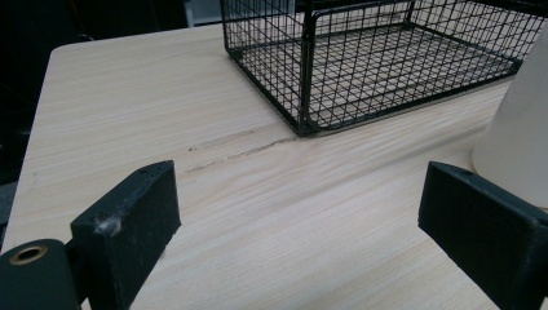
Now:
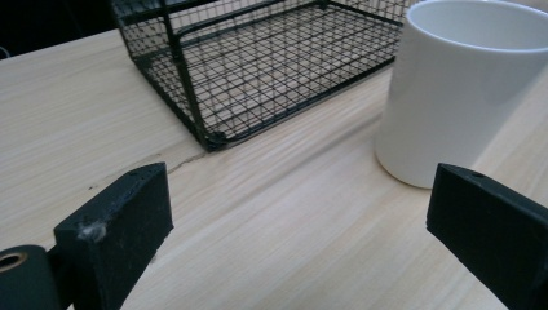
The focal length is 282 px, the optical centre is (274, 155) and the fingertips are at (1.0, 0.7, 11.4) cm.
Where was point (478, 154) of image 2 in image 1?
out of view
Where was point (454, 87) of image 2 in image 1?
out of view
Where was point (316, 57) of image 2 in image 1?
[405, 70]
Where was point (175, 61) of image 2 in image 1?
[304, 40]
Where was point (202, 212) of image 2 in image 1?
[295, 188]
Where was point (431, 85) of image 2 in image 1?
out of view
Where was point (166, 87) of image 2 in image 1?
[259, 76]
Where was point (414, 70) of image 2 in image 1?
out of view
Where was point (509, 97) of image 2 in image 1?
out of view
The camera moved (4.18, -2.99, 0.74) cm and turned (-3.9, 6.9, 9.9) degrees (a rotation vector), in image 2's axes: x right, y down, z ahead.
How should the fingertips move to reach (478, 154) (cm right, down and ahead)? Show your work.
In image 1: out of view, so can't triangulate
Depth by eye ≈ 16.9 cm
Right of the camera ≈ 12.4 cm
Down from the camera ≈ -0.1 cm
Offset = (right, down, depth) - fingertips = (12.4, -0.1, 16.9) - (1.0, 0.7, 11.4) = (11.4, -0.8, 5.5) cm
Would the fingertips close on that exact spot? no
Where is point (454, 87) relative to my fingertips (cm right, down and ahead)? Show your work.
In image 1: out of view, so can't triangulate
Depth by eye ≈ 13.5 cm
Right of the camera = (x - centre x) · depth / focal length = (454 - 274) · 13.5 / 282 = 8.6 cm
Down from the camera = (y - centre y) · depth / focal length = (87 - 155) · 13.5 / 282 = -3.3 cm
Offset = (right, down, depth) - fingertips = (8.6, -3.3, 13.5) - (1.0, 0.7, 11.4) = (7.6, -4.0, 2.1) cm
Would the fingertips close on that exact spot? no
